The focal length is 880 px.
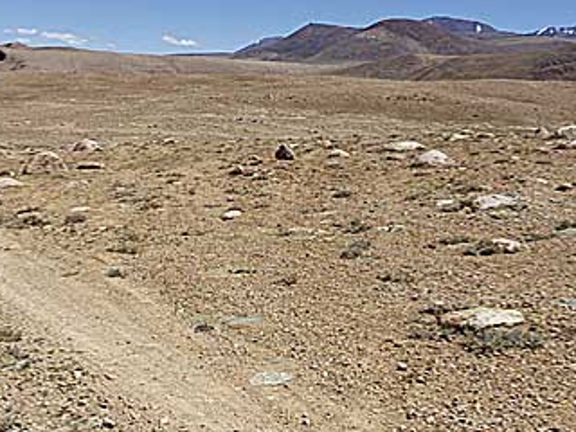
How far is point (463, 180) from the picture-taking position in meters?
18.7

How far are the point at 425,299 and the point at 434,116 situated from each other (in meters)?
44.4

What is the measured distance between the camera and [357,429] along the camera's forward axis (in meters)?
7.48

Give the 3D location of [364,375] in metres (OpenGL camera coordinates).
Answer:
(0.75, -1.57, -8.70)

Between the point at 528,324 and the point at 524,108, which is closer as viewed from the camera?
the point at 528,324

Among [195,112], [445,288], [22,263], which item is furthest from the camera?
[195,112]

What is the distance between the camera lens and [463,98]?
6011cm

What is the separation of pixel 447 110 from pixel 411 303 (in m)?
46.3

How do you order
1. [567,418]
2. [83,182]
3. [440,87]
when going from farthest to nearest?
[440,87], [83,182], [567,418]

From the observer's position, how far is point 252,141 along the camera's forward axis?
38.3 m

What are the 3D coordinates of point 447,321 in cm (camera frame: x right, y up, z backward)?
(180, -119, -999)

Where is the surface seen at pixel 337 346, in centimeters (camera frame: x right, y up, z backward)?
(54, -142, -955)

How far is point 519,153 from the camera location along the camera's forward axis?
22.9 meters

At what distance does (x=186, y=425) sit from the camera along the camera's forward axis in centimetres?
757

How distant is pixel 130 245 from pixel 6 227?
3.74 meters

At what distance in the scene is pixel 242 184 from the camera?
67.5 ft

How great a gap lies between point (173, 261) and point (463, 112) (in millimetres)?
44081

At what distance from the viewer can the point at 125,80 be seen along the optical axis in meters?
77.7

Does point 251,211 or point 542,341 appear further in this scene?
point 251,211

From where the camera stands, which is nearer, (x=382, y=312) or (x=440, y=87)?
(x=382, y=312)

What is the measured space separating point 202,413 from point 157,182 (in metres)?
14.1

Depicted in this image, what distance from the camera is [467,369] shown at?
8.62 metres

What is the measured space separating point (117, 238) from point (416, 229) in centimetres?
523
